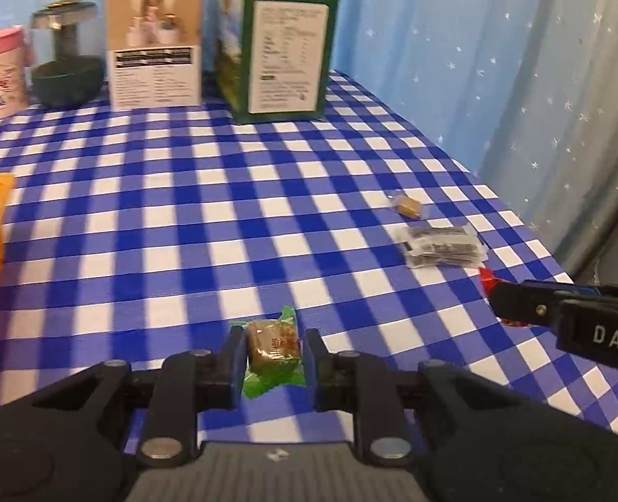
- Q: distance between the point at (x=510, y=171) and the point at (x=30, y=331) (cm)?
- 112.1 centimeters
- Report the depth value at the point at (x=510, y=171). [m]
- 0.986 meters
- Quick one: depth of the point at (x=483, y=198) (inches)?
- 18.2 inches
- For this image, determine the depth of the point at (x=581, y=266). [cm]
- 114.7 centimeters
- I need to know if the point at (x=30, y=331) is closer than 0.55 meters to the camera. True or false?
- True
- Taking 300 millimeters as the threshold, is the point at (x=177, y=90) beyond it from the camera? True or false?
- True
